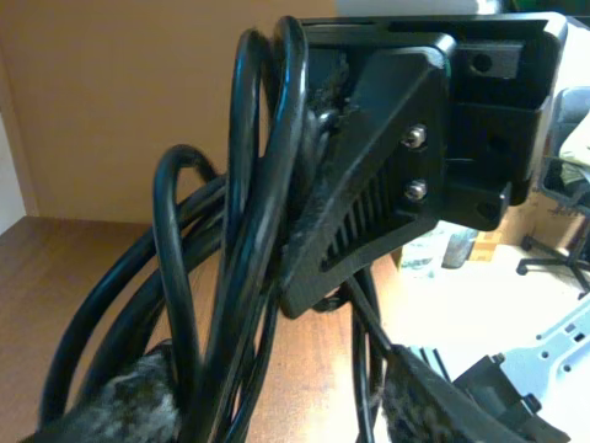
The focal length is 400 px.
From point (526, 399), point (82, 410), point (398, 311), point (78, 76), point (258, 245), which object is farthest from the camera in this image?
point (78, 76)

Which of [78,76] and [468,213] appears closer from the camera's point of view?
[468,213]

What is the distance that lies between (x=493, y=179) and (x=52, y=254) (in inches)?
32.01

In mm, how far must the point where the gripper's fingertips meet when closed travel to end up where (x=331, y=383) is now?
490

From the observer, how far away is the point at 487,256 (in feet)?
7.99

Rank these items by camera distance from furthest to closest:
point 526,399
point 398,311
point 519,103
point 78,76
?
1. point 78,76
2. point 398,311
3. point 526,399
4. point 519,103

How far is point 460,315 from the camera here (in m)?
1.98

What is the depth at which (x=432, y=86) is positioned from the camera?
0.12 m

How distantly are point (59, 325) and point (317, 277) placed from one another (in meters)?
0.62

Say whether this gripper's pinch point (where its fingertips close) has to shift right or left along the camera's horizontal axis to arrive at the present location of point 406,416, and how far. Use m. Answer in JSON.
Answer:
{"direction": "right", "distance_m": 0.025}

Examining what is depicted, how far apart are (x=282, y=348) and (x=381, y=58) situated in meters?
0.53

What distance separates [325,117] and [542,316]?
7.720 ft

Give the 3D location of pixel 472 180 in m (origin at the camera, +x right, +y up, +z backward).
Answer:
(0.063, 0.015, -0.142)

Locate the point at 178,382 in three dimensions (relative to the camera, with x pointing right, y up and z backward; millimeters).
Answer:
(-25, -34, -85)

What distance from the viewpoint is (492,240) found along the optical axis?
2.40 m

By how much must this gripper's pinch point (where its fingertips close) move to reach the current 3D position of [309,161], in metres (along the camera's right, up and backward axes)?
(0.006, 0.050, -0.012)

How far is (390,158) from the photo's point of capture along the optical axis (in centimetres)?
12.7

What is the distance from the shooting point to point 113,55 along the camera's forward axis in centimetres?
73.4

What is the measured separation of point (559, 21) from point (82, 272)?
2.509 feet

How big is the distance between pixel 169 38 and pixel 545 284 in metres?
2.39

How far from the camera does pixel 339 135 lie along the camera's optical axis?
0.11 m

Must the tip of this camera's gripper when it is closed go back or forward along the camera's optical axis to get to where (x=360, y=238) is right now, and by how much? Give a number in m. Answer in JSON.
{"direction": "forward", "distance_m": 0.033}

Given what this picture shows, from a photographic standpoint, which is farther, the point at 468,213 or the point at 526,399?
the point at 526,399

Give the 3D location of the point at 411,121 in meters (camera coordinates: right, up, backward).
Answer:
(0.034, 0.029, -0.116)

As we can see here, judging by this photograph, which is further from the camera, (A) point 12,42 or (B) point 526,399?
(A) point 12,42

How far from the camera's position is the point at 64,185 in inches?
33.47

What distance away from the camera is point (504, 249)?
8.590 feet
